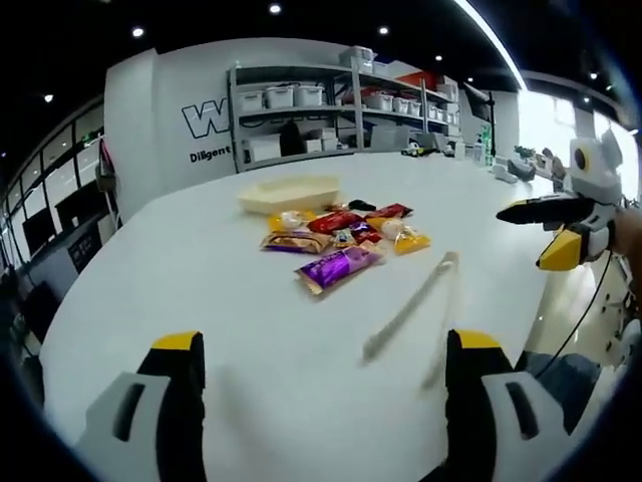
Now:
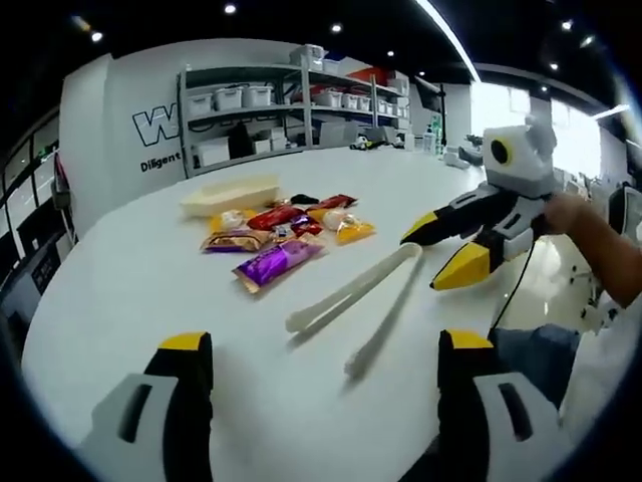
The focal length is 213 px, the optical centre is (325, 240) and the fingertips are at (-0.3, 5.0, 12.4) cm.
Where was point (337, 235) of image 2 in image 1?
[395, 245]
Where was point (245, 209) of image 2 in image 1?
[304, 210]
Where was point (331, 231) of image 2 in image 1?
[389, 240]
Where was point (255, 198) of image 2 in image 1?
[315, 200]
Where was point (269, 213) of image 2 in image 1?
[329, 217]
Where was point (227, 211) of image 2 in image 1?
[286, 211]
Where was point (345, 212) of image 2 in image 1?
[402, 222]
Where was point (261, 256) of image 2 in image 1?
[324, 260]
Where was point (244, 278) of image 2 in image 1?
[306, 279]
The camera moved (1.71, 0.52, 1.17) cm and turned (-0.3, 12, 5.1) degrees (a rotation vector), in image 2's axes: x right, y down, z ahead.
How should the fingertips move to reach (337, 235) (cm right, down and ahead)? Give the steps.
In image 1: (395, 245)
Lens distortion: too large to triangulate
Depth by eye ≈ 23.0 cm
Right of the camera = (x - centre x) · depth / focal length = (337 - 325) · 23.0 / 213 = 1.3 cm
Down from the camera = (y - centre y) · depth / focal length = (235 - 240) · 23.0 / 213 = -0.5 cm
From the fingertips = (right, down, depth) - fingertips = (1.3, -0.5, 23.0) - (-0.3, 5.0, 12.4) = (1.6, -5.5, 10.6) cm
Between the fingers? no
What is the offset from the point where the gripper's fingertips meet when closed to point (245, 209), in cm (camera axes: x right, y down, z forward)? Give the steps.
In image 1: (304, 210)
Lens distortion: too large to triangulate
Depth by eye ≈ 31.5 cm
Right of the camera ≈ -12.6 cm
Down from the camera ≈ -5.0 cm
From the fingertips = (right, down, depth) - fingertips = (-12.6, -5.0, 31.5) - (-0.3, 5.0, 12.4) = (-12.3, -10.0, 19.1) cm
Between the fingers? no
